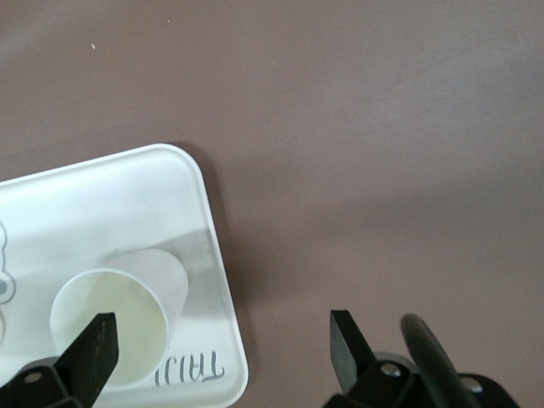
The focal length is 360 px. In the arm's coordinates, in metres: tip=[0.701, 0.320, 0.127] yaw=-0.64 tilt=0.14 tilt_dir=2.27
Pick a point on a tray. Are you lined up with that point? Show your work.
Tray: pixel (49, 225)
Going straight down, the gripper lands at: (253, 246)
Offset right in the picture ≈ -0.172 m
Offset up in the picture ≈ 0.015 m
Picture right, in the arm's axes = (cos(yaw), sin(yaw)) = (cos(-0.64), sin(-0.64)) = (0.802, -0.597)
Picture up, in the arm's axes = (-sin(yaw), cos(yaw)) = (0.597, 0.802)
Move = offset right × picture right + offset up × picture up = -0.172 × (0.802, -0.597) + 0.015 × (0.597, 0.802) = (-0.129, 0.115) m
New position = tip + move = (0.701, 0.320) + (-0.129, 0.115) = (0.572, 0.435) m
Distance to move = √((-0.129)² + 0.115²) = 0.173 m
Lined up (within 0.02 m)? 0.173 ≥ 0.02, so no
